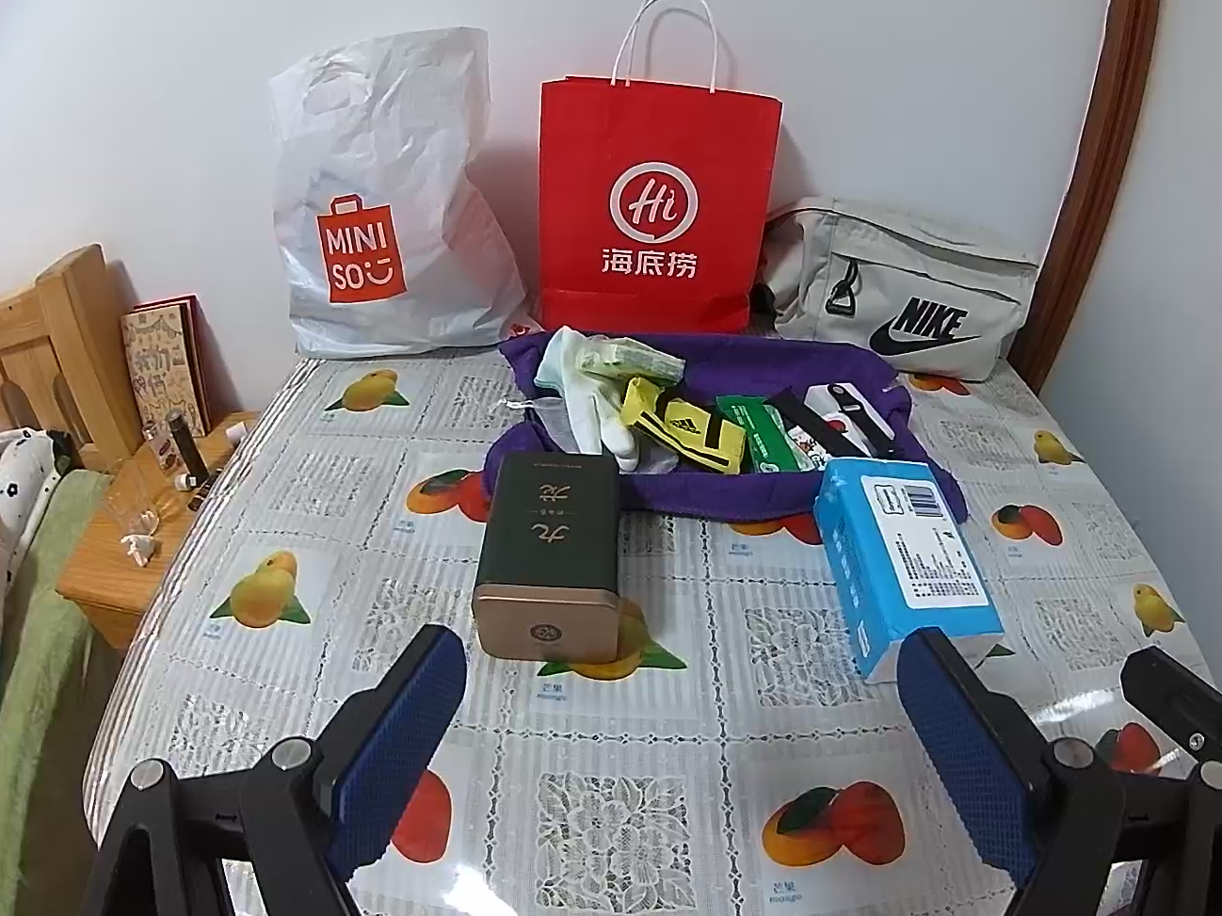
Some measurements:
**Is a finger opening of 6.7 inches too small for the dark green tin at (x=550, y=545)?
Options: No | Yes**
No

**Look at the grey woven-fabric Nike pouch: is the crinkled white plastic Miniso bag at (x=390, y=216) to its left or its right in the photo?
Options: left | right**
left

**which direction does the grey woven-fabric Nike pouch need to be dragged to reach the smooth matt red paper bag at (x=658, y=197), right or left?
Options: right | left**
left

